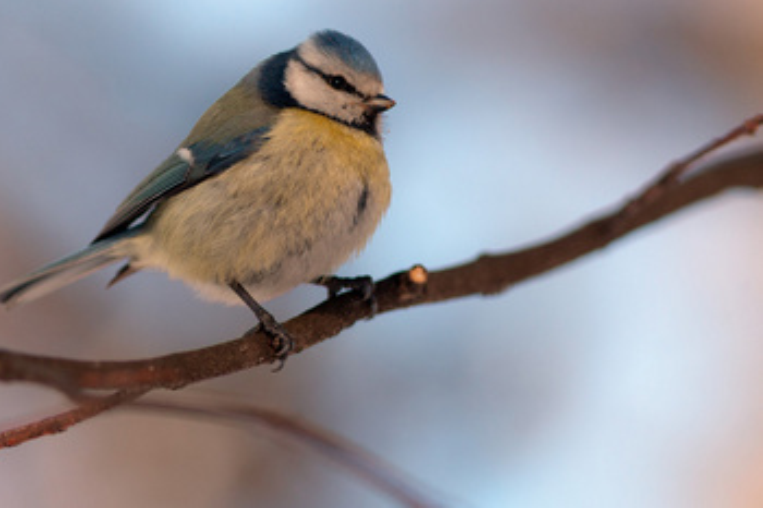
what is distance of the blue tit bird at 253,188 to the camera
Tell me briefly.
0.35m, roughly.
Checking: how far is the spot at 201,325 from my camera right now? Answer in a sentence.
It's about 0.46m away.
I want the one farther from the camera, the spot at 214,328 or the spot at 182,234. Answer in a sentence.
I think the spot at 214,328.
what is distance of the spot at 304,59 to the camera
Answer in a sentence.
That's 0.36m.
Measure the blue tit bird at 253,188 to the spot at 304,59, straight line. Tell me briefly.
About 0.04m apart.
